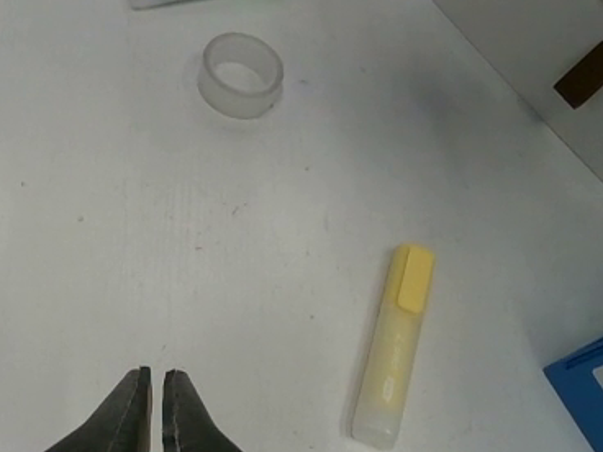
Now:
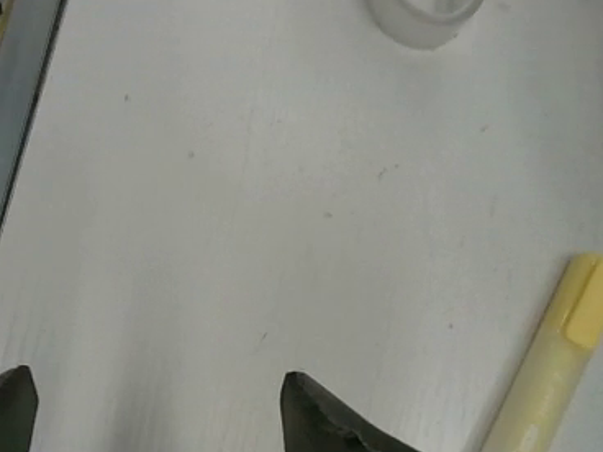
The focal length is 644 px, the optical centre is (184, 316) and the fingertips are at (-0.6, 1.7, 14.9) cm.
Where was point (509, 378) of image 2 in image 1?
[367, 348]
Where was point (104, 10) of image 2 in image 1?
out of view
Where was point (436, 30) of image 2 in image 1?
[256, 104]
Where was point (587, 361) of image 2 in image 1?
[420, 322]
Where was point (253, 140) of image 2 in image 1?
[129, 201]
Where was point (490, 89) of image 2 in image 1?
[306, 139]
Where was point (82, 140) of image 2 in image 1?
out of view
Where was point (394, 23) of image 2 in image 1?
[223, 104]
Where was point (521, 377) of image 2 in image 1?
[374, 344]
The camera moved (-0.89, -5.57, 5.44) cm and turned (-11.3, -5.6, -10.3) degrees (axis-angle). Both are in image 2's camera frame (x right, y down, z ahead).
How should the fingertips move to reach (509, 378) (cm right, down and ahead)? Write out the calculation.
In image 1: (367, 348)
Lens distortion: small
Without the rotation = (367, 348) rotated by (11.3, 5.6, 10.3) degrees = (441, 259)
Shift in y = 259 - 378 = -119 px
Pixels from centre = 259 - 316 = -57 px
Depth = (focal length × move down - pixels from centre × move ahead) / shift = (644 × (-5.57) - (-57) × 5.44) / (-119) = (-3587.08 - (-310.08)) / (-119) = -3277 / (-119) = 27.5 cm
Right of the camera ≈ 14.0 cm
Down from the camera ≈ 2.7 cm
Offset = (right, down, depth) - fingertips = (14.0, 2.7, 27.5) - (-0.6, 1.7, 14.9) = (14.6, 1.0, 12.6) cm
Would the fingertips close on that exact spot? no
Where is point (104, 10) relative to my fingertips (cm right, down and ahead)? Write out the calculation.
In image 1: out of view, so can't triangulate
Depth ≈ 28.8 cm
Right of the camera = (x - centre x) × depth / focal length = (104 - 184) × 28.8 / 644 = -3.6 cm
Down from the camera = (y - centre y) × depth / focal length = (10 - 316) × 28.8 / 644 = -13.7 cm
Offset = (right, down, depth) - fingertips = (-3.6, -13.7, 28.8) - (-0.6, 1.7, 14.9) = (-3.0, -15.4, 13.9) cm
Would the fingertips close on that exact spot? no
